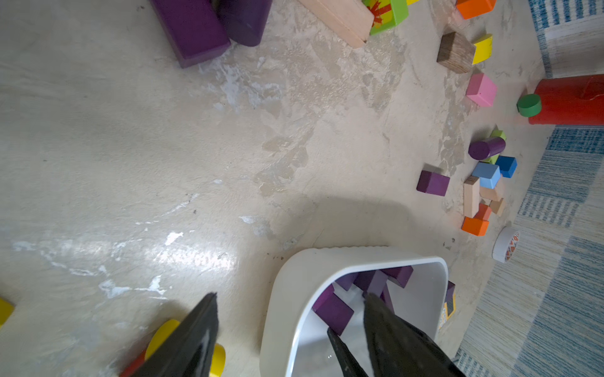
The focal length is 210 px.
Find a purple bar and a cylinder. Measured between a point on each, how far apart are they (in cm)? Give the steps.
Purple bar: at (196, 33), depth ≈ 11.9 cm
Cylinder: at (242, 14), depth ≈ 12.3 cm
Offset in the image plane ≈ 2.8 cm
Depth offset = 12.3 − 11.9 = 0.4 cm
Straight-line distance = √(offset in the image plane² + depth offset²) = √(2.8² + 0.4²) = 2.8 cm
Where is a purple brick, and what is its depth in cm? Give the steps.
Location: (334, 312)
Edges: (323, 303), (347, 324)
Size in pixels = √((347 − 323)² + (324 − 303)²) = 32 px
True size ≈ 3.4 cm
Depth = focal length × true size / size in pixels = 210 × 3.4 / 32 = 22.3 cm
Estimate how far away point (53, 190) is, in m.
0.122
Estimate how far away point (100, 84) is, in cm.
12.1
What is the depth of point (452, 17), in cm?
26.4
